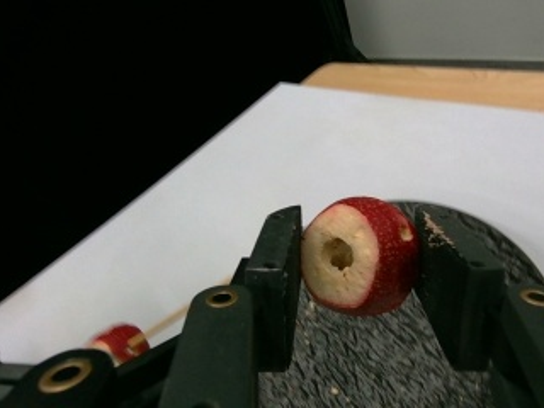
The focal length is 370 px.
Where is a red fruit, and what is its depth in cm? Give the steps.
Location: (361, 245)
Edges: (359, 198), (359, 315)
Size in the image = 315 − 198 = 117 px
True size ≈ 2.8 cm
Distance from the camera = focal length × true size ÷ size in the image = 370 × 2.8 ÷ 117 = 8.9 cm
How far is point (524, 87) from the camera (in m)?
0.38
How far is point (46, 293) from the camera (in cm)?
42.2
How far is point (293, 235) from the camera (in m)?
0.09
